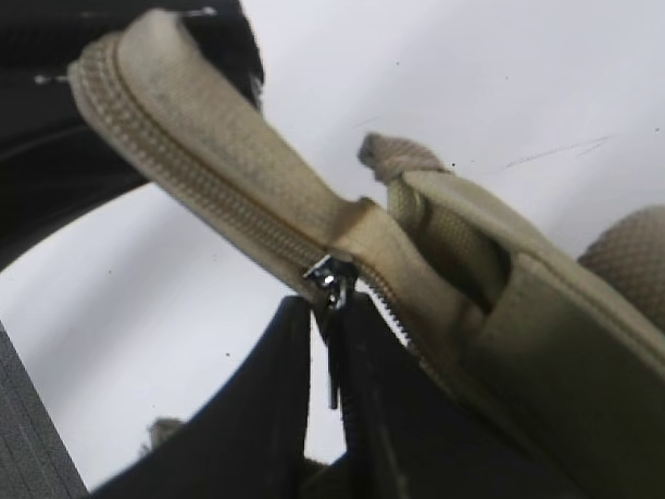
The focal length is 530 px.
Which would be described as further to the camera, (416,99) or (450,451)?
(416,99)

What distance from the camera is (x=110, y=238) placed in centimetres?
40.3

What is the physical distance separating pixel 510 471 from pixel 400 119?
11.11 inches

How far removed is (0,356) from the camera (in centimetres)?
141.3

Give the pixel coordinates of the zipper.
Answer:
(202, 173)

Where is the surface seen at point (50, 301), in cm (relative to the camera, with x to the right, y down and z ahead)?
(-21.9, 4.0, 42.1)

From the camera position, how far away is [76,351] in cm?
40.0

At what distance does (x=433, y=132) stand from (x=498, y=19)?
75 mm

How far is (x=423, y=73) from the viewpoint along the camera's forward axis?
320 millimetres

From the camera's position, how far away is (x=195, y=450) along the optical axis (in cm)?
6.7

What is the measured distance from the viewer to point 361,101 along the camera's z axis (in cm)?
33.5

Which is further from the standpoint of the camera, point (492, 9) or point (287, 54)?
point (287, 54)

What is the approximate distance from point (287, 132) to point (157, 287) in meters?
0.142

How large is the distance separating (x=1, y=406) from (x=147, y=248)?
50.58 inches

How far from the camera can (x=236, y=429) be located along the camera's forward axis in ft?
0.236

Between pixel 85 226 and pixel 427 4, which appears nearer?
pixel 427 4

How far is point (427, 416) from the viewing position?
0.075 metres

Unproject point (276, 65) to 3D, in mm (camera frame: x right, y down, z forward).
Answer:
(-39, -129, 371)
